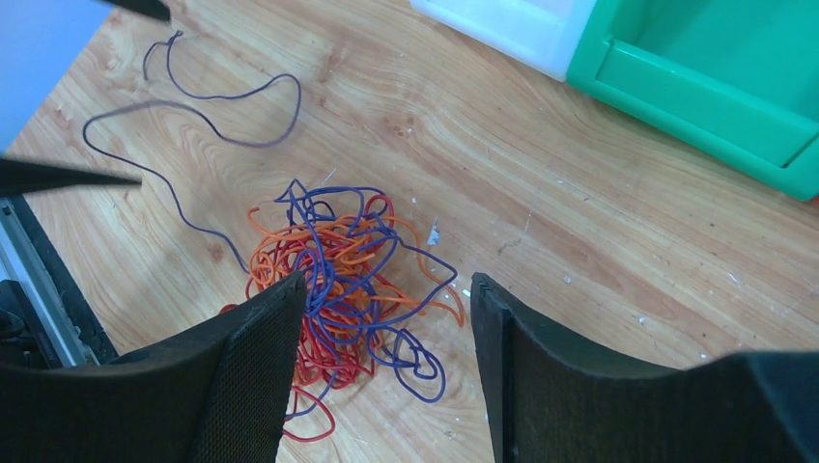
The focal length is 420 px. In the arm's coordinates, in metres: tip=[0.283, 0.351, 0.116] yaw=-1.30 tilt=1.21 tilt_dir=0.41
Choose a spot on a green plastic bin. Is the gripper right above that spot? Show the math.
Green plastic bin: at (738, 101)
Spot straight below the gripper: (456, 314)
Gap right in the picture: about 0.137 m
Gap up in the picture: about 0.079 m
Picture right, in the arm's axes = (cos(yaw), sin(yaw)) = (cos(-1.30), sin(-1.30)) = (0.267, -0.964)
Picture up, in the arm's axes = (-sin(yaw), cos(yaw)) = (0.964, 0.267)
Move = gap right * picture right + gap up * picture up = 0.137 * (0.267, -0.964) + 0.079 * (0.964, 0.267) = (0.113, -0.111) m
New position = tip + move = (0.283, 0.351) + (0.113, -0.111) = (0.396, 0.240) m
Distance to move = sqrt(0.113^2 + (-0.111)^2) = 0.158 m
Lined up (within 0.02 m)? 0.158 >= 0.02, so no
